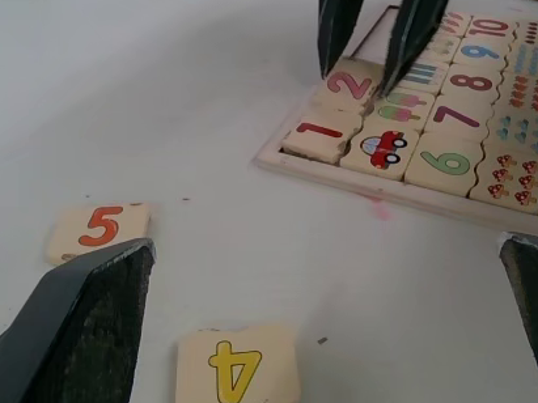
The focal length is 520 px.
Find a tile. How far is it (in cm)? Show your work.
Location: (232, 373)
Edge pixels: (177, 377), (297, 367)
Span in the image = sqrt((297 - 177)**2 + (377 - 367)**2) = 120 px
Actual span ~ 3.5 cm
Depth = focal length * actual span / span in the image = 520 * 3.5 / 120 = 15.2 cm
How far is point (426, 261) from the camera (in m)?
0.184
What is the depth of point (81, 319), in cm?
6.9
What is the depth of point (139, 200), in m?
0.211
